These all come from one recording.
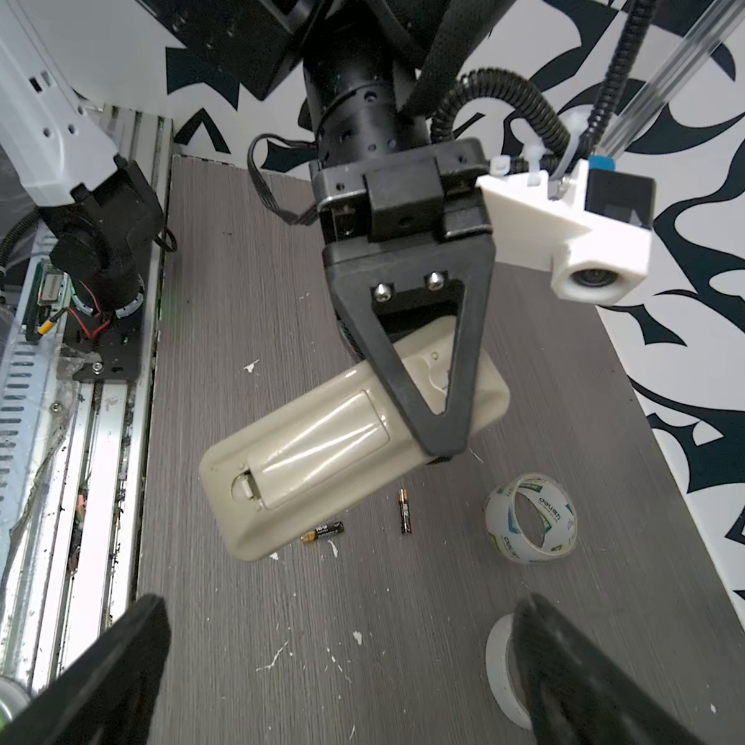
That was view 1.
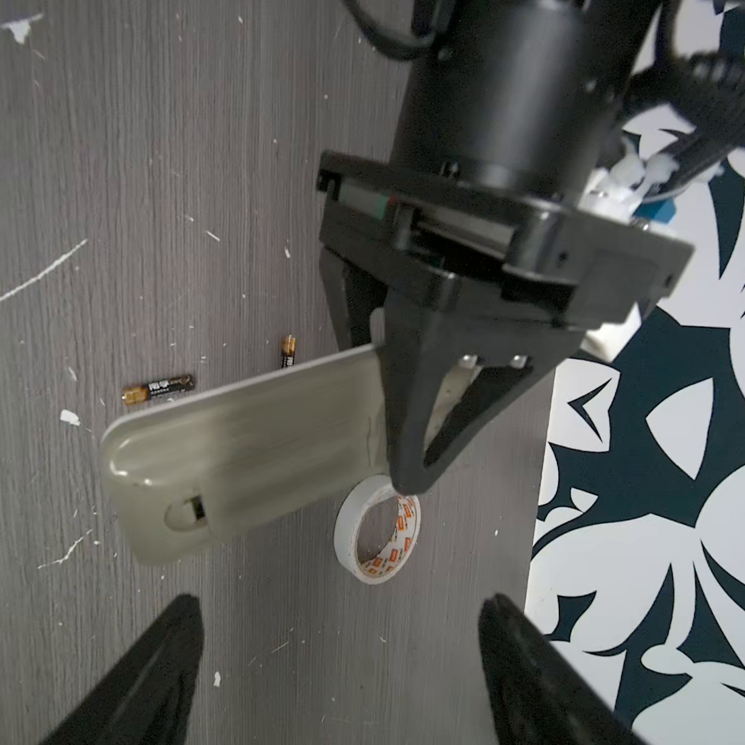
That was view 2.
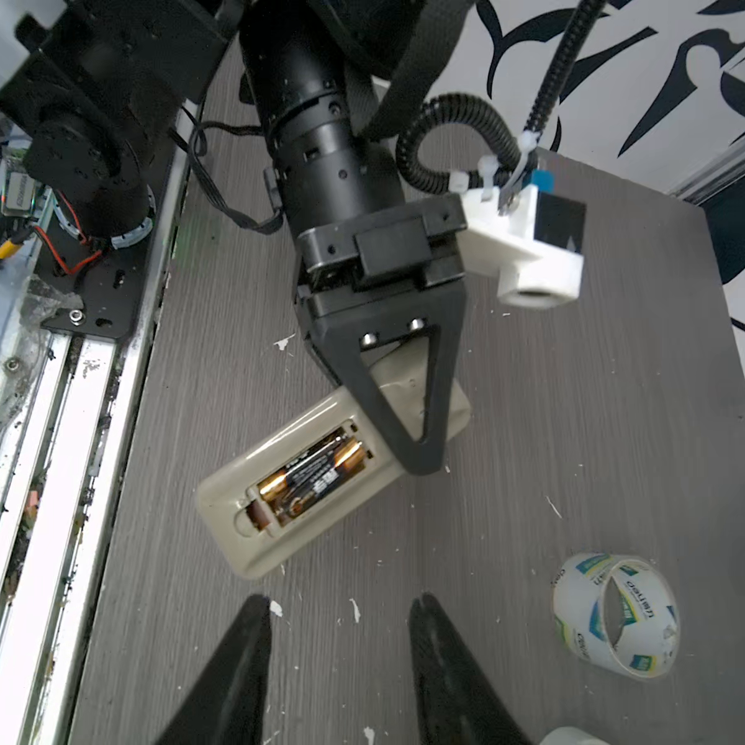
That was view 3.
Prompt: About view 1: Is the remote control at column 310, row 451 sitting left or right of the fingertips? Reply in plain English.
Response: Left.

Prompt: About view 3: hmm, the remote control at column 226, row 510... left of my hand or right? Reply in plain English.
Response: Left, that's it.

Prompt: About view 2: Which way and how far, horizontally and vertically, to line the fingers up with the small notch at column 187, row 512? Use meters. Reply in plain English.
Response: The offset is 0.043 meters to the left and 0.002 meters up.

